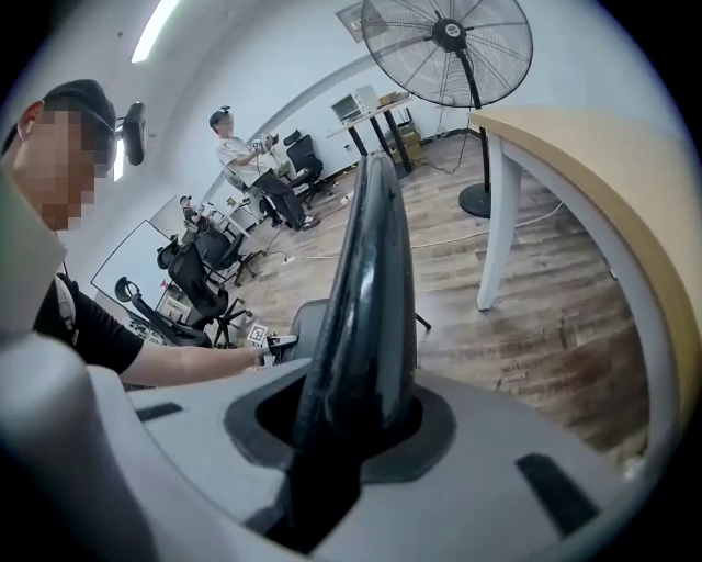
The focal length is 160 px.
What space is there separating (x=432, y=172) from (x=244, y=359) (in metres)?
2.133

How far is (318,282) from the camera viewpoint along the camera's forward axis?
1.384 metres

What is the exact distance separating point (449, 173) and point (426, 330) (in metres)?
1.555

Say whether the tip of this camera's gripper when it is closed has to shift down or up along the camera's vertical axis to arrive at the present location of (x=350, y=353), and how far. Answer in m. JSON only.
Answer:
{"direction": "up", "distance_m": 0.022}

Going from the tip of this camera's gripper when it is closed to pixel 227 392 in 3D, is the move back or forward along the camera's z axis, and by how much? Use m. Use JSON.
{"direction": "back", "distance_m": 0.044}

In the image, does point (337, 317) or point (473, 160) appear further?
point (473, 160)

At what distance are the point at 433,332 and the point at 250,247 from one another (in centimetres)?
349.5

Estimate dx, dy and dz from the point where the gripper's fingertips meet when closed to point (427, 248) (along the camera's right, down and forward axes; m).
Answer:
(0.570, -0.261, 0.886)

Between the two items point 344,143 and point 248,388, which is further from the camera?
point 344,143

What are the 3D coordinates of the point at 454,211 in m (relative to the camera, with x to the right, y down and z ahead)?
(0.845, -0.514, 1.031)

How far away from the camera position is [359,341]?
6.6 centimetres

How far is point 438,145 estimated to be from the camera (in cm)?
174.0

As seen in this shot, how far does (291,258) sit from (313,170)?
1.463m

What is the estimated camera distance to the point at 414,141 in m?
1.849

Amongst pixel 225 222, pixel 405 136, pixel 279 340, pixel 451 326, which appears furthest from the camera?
pixel 225 222

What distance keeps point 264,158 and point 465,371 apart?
3.881 metres

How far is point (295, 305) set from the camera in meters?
1.374

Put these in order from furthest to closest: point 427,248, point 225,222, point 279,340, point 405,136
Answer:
point 225,222 → point 405,136 → point 427,248 → point 279,340

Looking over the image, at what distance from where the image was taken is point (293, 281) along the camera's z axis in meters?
1.593

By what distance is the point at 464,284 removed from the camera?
2.472 ft

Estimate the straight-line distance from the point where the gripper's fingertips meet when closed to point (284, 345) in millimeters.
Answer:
498

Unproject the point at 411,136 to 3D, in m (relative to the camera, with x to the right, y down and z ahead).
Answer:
(1.015, -2.048, 1.805)

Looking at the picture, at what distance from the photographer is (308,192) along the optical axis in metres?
2.996

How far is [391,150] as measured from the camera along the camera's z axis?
6.495 feet

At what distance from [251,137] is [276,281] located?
9.002 ft

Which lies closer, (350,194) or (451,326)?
(451,326)

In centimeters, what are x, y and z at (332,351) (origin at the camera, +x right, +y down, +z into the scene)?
(-0.3, 3.0, 6.7)
